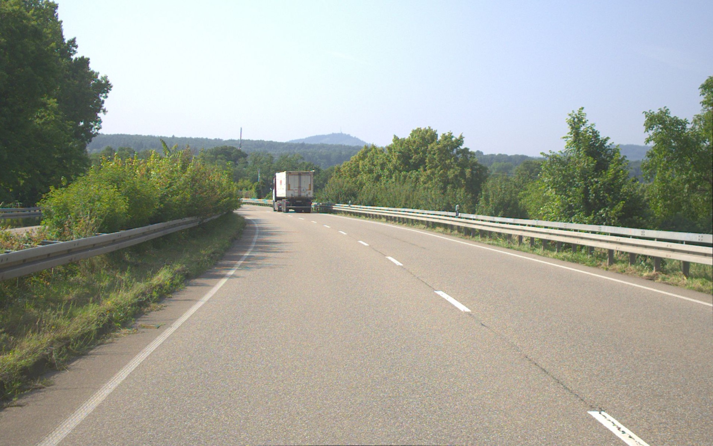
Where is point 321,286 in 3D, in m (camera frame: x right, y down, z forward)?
(-0.55, 1.14, 21.59)

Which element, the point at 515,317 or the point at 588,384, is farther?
the point at 515,317

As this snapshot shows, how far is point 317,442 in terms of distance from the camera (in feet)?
26.4

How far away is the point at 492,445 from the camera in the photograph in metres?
7.93

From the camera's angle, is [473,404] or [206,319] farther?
[206,319]

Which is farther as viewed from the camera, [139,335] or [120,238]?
[120,238]

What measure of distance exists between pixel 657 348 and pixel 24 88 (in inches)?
2756

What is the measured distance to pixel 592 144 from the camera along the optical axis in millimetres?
44701

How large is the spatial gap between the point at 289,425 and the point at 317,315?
7.79 m

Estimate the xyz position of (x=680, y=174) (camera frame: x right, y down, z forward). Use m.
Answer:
(14.54, -1.93, 56.71)

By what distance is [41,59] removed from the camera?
78825 millimetres

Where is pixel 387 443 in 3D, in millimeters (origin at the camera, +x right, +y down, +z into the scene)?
(208, 1416, 8055)

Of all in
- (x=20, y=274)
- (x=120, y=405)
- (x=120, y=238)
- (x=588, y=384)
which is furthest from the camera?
(x=120, y=238)

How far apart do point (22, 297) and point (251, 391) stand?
535 centimetres

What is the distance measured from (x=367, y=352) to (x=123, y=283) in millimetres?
6409

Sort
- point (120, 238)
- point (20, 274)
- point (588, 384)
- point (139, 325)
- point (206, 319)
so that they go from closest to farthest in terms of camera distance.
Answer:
1. point (588, 384)
2. point (20, 274)
3. point (139, 325)
4. point (206, 319)
5. point (120, 238)

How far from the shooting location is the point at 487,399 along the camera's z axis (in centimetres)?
977

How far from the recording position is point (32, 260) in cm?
1405

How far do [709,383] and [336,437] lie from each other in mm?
3879

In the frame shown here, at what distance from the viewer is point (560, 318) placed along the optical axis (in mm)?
16184

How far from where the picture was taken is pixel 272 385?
410 inches

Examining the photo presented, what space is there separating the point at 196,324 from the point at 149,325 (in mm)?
584

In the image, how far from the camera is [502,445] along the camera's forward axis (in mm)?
7973
